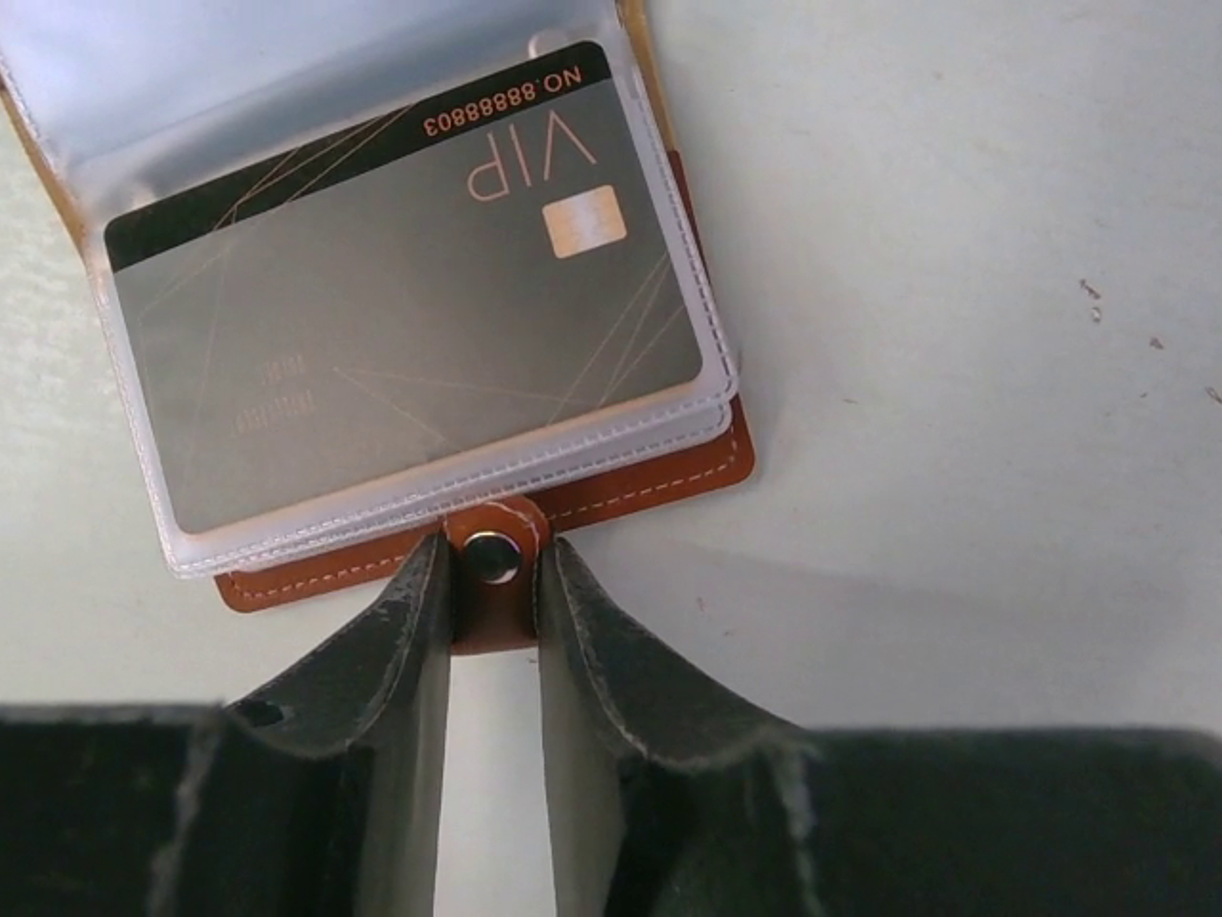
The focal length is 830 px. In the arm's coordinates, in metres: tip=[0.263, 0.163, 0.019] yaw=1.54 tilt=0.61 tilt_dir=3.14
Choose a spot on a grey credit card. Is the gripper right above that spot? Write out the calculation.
Grey credit card: pixel (403, 297)
Going straight down, the gripper lands at: (494, 552)
Gap right in the picture ~ -0.013 m
Gap up in the picture ~ 0.047 m
Picture right, in the arm's axes = (cos(yaw), sin(yaw)) = (cos(1.54), sin(1.54)) = (0.031, 1.000)
Picture up, in the arm's axes = (-sin(yaw), cos(yaw)) = (-1.000, 0.031)
Move = gap right * picture right + gap up * picture up = -0.013 * (0.031, 1.000) + 0.047 * (-1.000, 0.031) = (-0.047, -0.012) m
New position = tip + move = (0.263, 0.163) + (-0.047, -0.012) = (0.216, 0.151) m
Length of the move = sqrt((-0.047)**2 + (-0.012)**2) = 0.049 m
Lined up (within 0.02 m)? 0.049 >= 0.02, so no
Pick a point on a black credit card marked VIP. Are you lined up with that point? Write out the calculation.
Black credit card marked VIP: pixel (533, 85)
Going straight down, the gripper lands at: (494, 552)
Gap right in the picture ~ 0.006 m
Gap up in the picture ~ 0.077 m
Picture right, in the arm's axes = (cos(yaw), sin(yaw)) = (cos(1.54), sin(1.54)) = (0.031, 1.000)
Picture up, in the arm's axes = (-sin(yaw), cos(yaw)) = (-1.000, 0.031)
Move = gap right * picture right + gap up * picture up = 0.006 * (0.031, 1.000) + 0.077 * (-1.000, 0.031) = (-0.077, 0.008) m
New position = tip + move = (0.263, 0.163) + (-0.077, 0.008) = (0.186, 0.171) m
Length of the move = sqrt((-0.077)**2 + 0.008**2) = 0.077 m
Lined up (within 0.02 m)? 0.077 >= 0.02, so no
